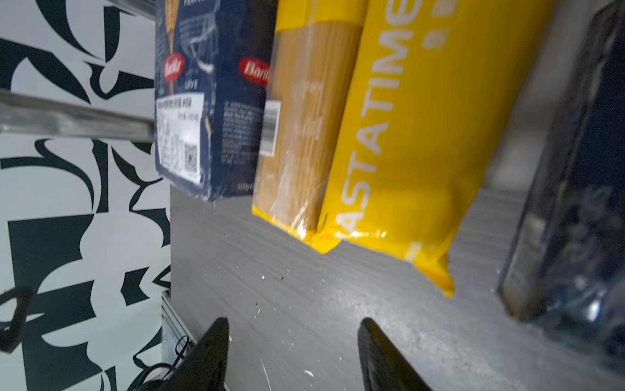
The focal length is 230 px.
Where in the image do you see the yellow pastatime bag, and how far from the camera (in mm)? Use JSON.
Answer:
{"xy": [407, 133], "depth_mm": 111}

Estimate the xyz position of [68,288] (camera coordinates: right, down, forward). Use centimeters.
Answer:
(-58.8, 20.8, 50.7)

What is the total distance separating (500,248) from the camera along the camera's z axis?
173 millimetres

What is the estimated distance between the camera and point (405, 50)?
10.9cm

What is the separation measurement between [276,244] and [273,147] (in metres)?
0.20

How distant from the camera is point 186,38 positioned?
16.8 cm

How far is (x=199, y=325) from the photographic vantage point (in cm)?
52.7

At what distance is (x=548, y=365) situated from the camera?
160 mm

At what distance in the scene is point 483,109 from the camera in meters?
0.10

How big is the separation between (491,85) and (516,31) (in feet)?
0.07

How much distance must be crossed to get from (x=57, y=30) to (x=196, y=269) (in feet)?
1.76

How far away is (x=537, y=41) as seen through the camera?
0.11 meters

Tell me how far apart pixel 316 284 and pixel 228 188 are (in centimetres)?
16.9

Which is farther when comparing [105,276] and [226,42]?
[105,276]

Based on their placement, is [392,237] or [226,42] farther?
[226,42]

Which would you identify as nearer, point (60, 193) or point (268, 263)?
point (268, 263)

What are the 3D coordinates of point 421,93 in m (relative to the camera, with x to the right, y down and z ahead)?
(0.049, -0.043, 0.107)

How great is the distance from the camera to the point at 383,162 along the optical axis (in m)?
0.12
